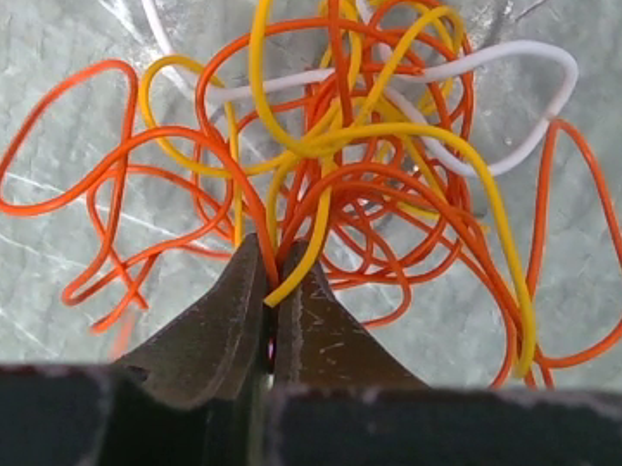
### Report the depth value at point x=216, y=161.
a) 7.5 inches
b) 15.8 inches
a)

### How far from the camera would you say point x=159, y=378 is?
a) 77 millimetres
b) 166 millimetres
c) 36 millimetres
a)

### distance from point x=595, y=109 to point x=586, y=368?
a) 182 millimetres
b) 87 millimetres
b)

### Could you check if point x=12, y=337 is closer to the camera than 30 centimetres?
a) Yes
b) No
a)

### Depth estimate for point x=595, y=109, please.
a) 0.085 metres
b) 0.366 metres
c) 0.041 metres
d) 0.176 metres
d)

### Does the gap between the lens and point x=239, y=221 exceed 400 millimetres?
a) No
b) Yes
a)

